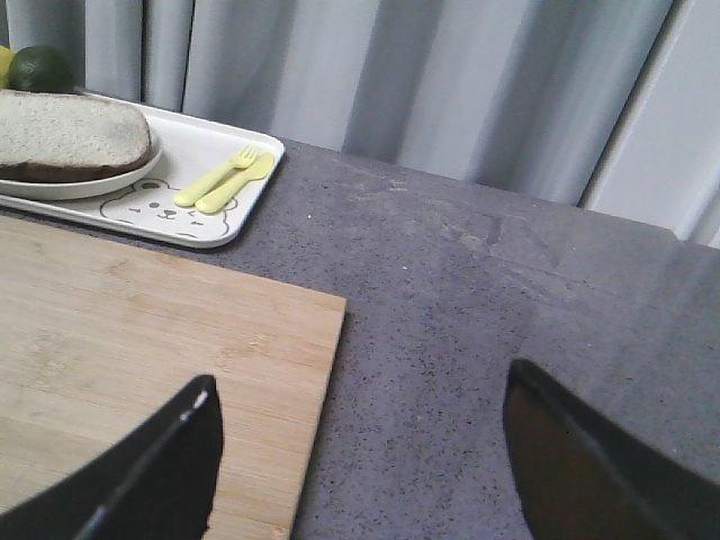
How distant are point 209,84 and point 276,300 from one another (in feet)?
1.393

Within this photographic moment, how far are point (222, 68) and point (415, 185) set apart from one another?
0.293m

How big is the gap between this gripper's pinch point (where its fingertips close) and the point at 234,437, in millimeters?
219

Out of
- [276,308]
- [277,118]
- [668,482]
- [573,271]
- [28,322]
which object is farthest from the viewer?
[277,118]

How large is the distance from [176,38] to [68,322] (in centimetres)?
46.0

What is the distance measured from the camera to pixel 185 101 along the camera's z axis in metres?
0.741

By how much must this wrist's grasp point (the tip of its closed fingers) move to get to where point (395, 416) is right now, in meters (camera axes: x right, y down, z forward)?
(0.023, 0.074, 0.251)

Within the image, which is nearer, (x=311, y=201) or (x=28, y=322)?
(x=28, y=322)

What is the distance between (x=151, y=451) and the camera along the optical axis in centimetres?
8.3

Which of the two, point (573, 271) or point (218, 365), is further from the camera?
point (573, 271)

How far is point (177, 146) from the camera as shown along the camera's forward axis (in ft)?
2.076

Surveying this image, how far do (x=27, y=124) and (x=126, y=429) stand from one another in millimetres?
329

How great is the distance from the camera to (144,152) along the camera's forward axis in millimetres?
516

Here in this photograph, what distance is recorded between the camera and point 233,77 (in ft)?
2.403

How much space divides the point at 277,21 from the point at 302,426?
0.553m

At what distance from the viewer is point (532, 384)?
0.329 ft

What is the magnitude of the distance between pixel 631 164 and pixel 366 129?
334 mm

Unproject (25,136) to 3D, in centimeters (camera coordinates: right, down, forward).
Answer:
(-28.7, -10.4, 48.4)

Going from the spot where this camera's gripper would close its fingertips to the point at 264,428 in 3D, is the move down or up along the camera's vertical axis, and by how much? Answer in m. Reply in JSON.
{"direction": "down", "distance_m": 0.067}

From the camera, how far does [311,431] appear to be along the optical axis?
1.064 ft

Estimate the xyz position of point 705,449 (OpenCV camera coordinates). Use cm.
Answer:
(25.1, 13.8, 40.1)

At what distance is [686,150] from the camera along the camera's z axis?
66.8 centimetres

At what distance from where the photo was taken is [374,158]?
0.749 meters

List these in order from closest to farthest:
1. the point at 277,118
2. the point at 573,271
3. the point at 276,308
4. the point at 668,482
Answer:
1. the point at 668,482
2. the point at 276,308
3. the point at 573,271
4. the point at 277,118

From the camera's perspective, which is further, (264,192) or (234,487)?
(264,192)

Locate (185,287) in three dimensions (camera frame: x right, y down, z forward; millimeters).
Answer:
(-126, 22, 410)

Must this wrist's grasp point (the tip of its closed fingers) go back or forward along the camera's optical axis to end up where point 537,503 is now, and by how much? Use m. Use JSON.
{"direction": "back", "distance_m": 0.018}
